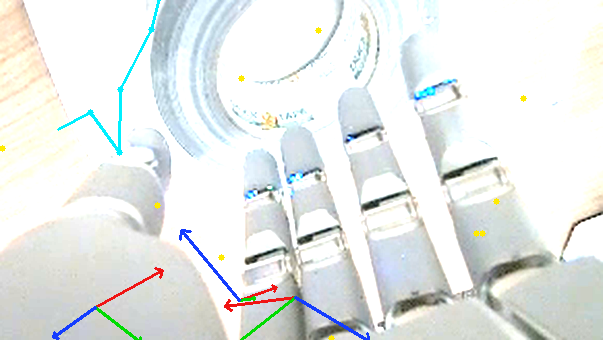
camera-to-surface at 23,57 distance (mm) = 236
